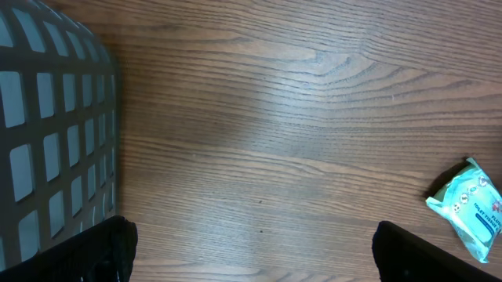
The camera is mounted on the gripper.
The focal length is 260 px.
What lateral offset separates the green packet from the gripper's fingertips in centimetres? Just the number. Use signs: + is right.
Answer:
25.7
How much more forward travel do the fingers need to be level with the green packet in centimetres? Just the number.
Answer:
16.9
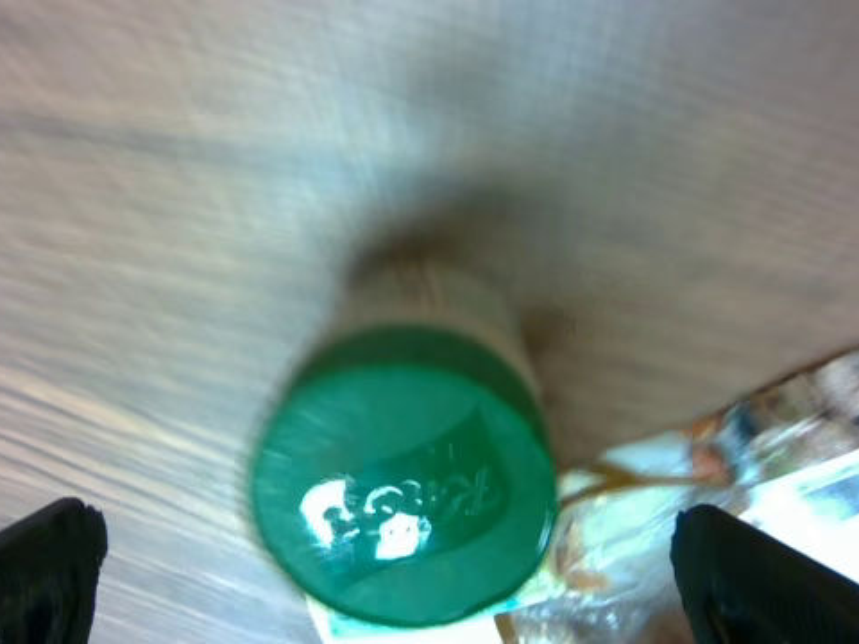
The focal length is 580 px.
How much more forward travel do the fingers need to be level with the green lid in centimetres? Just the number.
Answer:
2.1
